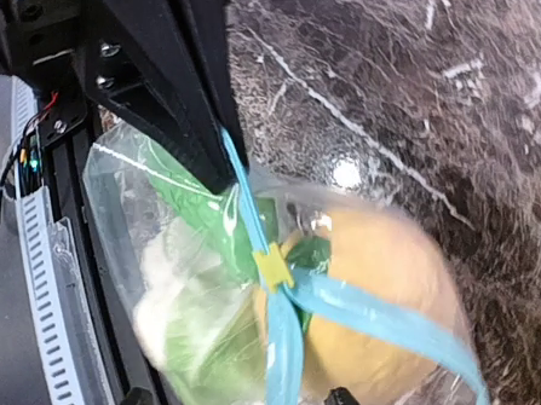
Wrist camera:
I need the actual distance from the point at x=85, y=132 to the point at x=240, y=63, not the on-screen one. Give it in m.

They're about 0.178 m apart.

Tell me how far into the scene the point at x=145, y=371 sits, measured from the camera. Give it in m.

The camera is 0.292 m from the point at x=145, y=371.

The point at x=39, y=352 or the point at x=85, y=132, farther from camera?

The point at x=85, y=132.

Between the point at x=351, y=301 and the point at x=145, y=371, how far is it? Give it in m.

0.233 m

